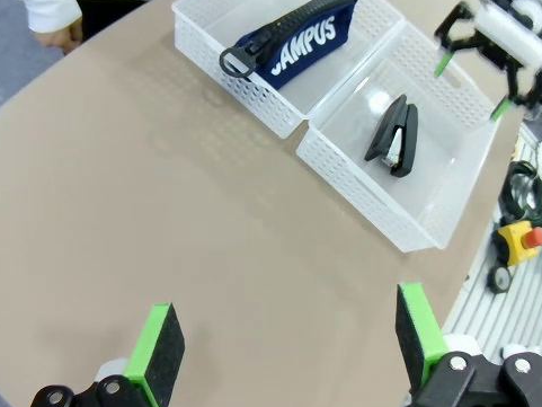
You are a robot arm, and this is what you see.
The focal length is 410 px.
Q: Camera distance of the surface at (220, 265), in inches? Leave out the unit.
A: 17
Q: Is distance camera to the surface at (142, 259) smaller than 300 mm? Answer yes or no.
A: No
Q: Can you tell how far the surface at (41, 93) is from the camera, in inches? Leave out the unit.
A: 17
